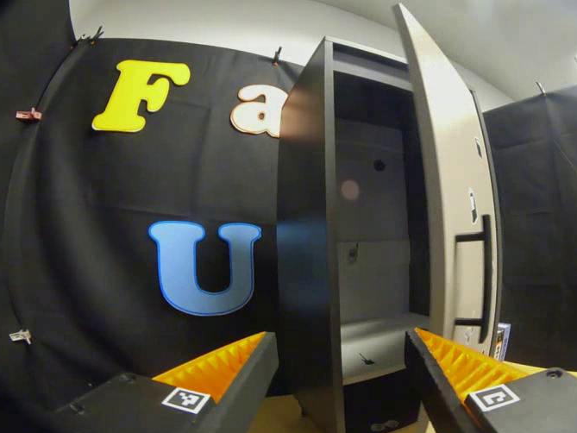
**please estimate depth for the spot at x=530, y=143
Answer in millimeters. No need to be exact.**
995

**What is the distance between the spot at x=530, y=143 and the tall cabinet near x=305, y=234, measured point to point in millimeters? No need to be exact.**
1442

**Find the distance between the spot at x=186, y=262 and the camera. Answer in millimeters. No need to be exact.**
721

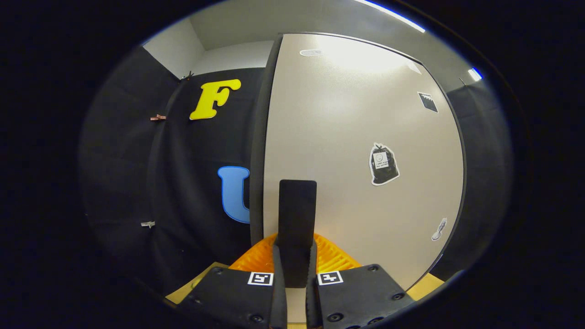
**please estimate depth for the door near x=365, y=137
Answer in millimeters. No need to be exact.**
151

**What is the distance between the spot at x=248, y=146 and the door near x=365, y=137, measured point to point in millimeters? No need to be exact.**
548

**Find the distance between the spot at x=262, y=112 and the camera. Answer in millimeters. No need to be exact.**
163

